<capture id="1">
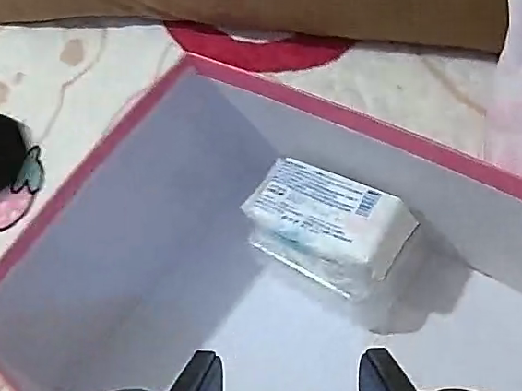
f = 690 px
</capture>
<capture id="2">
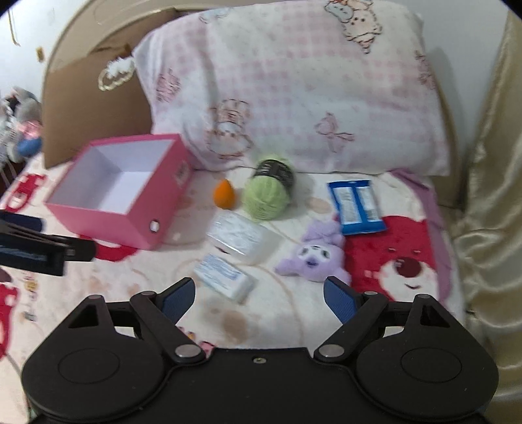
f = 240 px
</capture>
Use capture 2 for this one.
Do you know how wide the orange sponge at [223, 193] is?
It measures about 1.5 inches.

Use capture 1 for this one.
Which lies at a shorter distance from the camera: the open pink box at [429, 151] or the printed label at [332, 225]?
Going with the open pink box.

